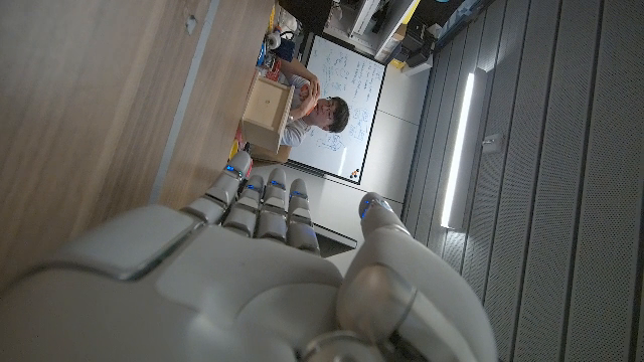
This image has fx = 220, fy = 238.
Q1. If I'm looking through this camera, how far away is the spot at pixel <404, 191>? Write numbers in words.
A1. eight feet

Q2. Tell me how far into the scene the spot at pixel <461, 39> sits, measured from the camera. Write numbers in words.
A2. seven feet

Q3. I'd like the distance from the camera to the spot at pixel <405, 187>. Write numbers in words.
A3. eight feet

